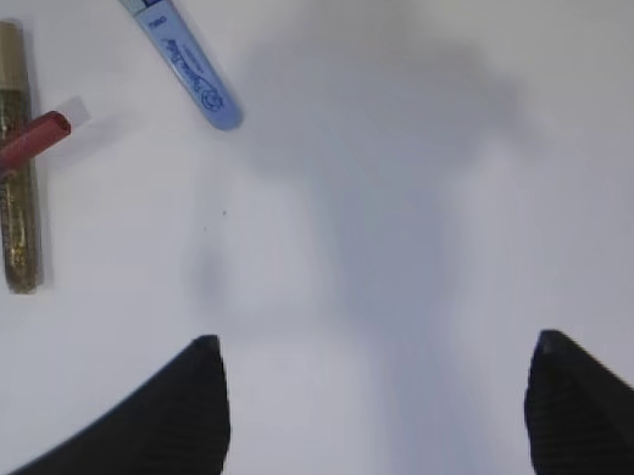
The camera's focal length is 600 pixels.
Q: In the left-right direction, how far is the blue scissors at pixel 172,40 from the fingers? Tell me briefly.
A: Approximately 9.6 centimeters to the left.
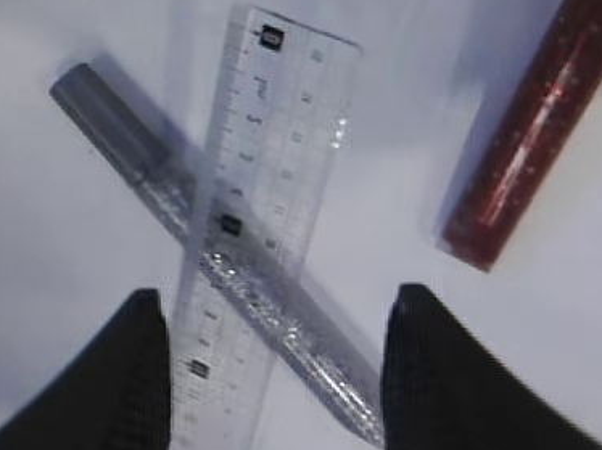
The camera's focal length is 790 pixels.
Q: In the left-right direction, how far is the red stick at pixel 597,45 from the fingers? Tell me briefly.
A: Approximately 6.6 centimeters to the right.
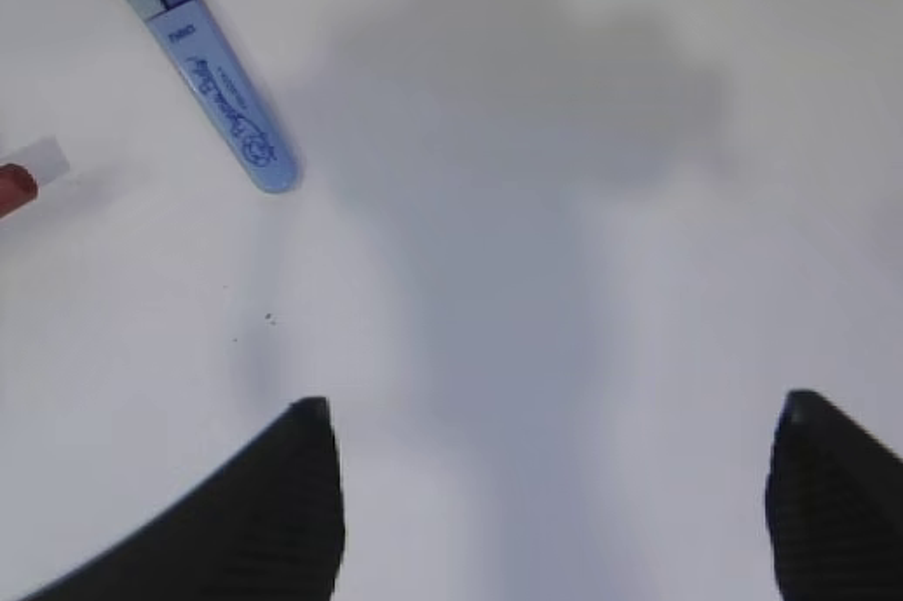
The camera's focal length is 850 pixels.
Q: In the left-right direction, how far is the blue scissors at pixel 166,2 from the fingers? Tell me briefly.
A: Approximately 12.4 centimeters to the left.
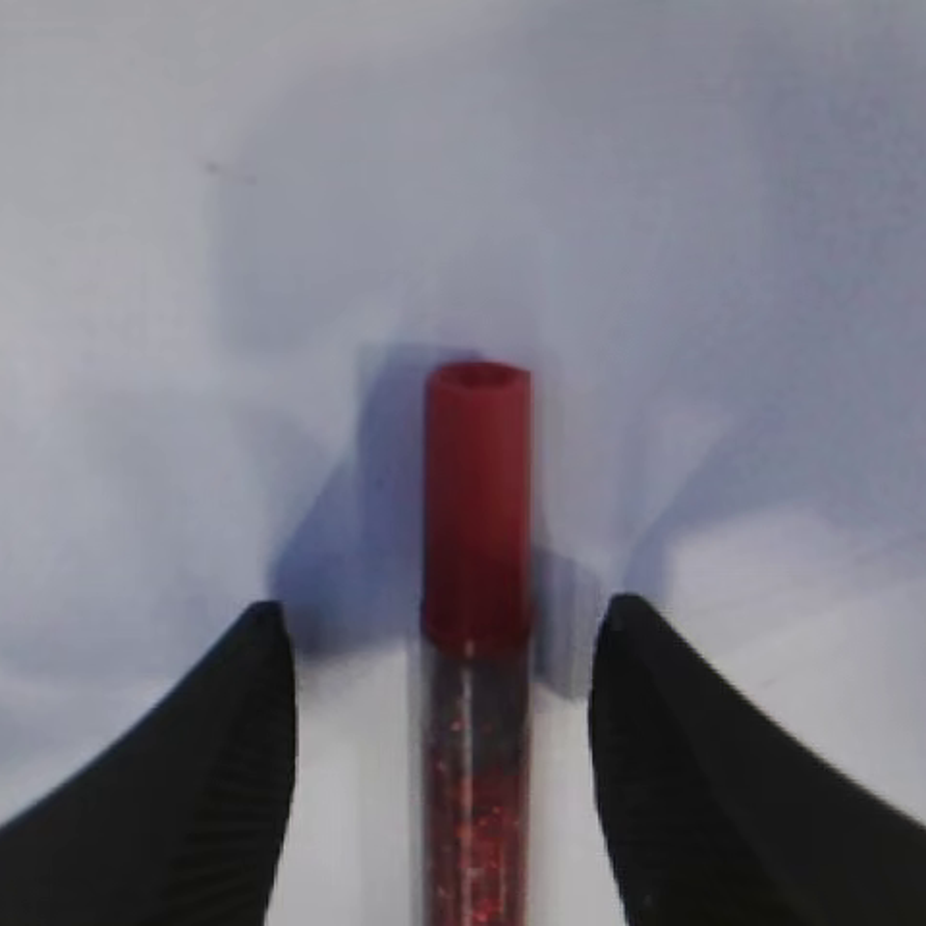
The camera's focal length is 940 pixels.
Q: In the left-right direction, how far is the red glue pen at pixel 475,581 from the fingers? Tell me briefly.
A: Approximately 0.4 centimeters to the right.
